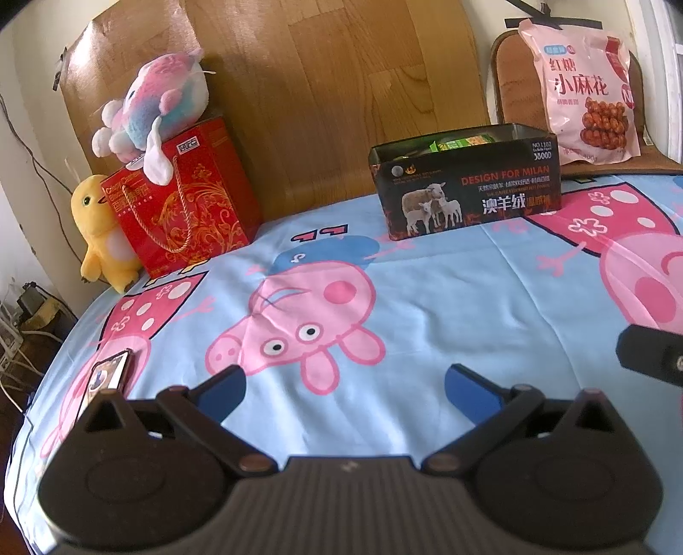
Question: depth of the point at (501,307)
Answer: roughly 21.4 cm

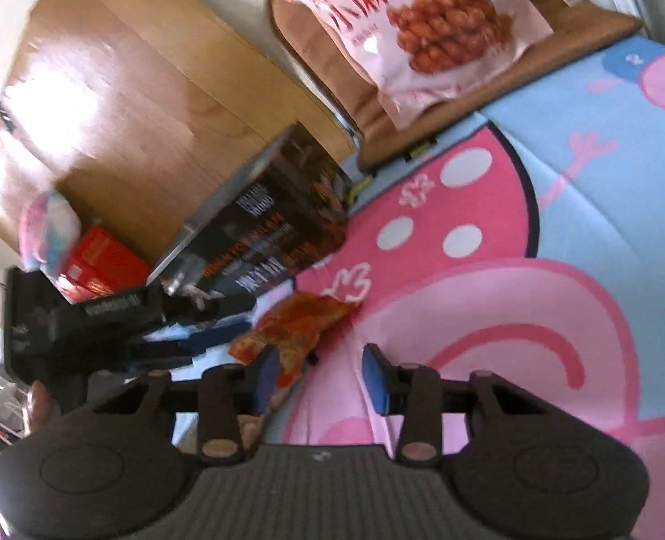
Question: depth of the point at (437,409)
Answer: roughly 7.1 cm

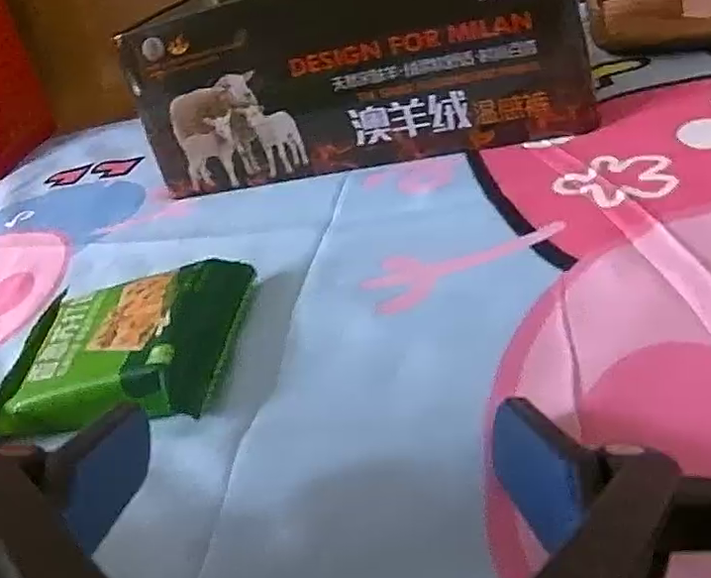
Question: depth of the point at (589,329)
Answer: roughly 18.9 cm

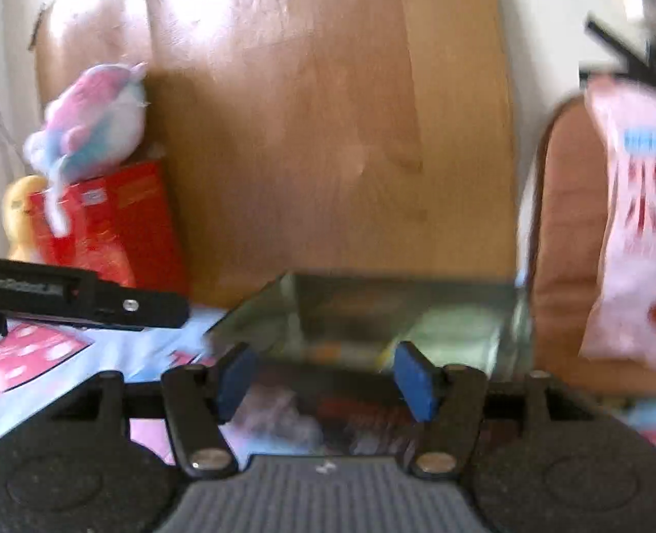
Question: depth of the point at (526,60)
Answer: roughly 29.8 cm

